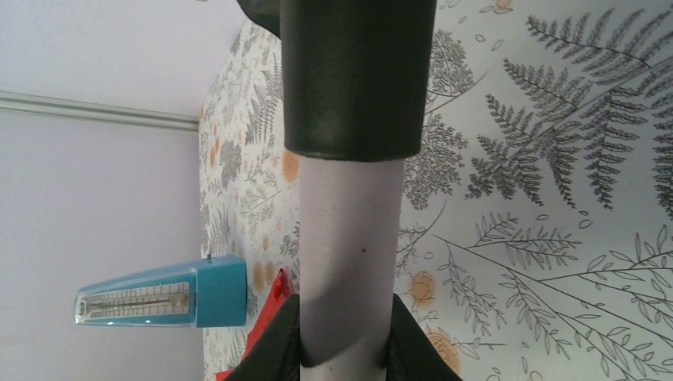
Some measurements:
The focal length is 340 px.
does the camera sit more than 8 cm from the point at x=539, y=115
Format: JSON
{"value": true}
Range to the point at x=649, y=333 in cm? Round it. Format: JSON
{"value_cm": 12}
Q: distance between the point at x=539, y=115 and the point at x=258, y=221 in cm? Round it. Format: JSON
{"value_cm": 36}
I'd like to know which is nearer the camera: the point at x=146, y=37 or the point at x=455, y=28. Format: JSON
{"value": "point at x=455, y=28"}
